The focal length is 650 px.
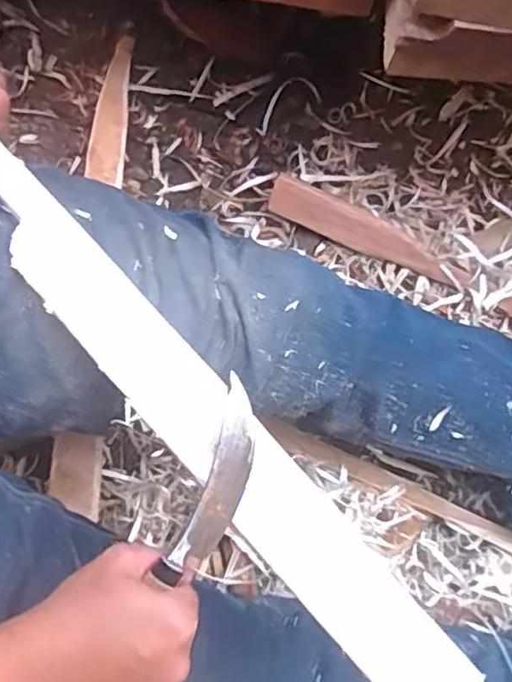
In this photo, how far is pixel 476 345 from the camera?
0.564 metres

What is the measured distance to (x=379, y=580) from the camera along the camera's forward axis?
41.1 cm

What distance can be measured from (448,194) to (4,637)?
1.983 feet

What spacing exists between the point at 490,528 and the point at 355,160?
413 mm

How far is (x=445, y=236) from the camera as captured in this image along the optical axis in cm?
70.8

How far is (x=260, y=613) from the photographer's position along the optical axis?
542 millimetres

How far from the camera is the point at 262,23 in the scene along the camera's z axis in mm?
727

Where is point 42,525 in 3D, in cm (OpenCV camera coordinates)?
(-15.6, 13.0, 48.5)

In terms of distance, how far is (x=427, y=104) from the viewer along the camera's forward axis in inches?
28.75

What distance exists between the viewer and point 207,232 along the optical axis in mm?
483

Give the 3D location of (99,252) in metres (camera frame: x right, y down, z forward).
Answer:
(-0.109, -0.064, 0.444)

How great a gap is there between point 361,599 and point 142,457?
32.1cm

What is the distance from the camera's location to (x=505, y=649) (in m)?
0.628

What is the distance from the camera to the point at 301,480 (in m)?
0.420

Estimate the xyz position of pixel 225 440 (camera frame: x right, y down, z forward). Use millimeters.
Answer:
(-19, 57, 400)
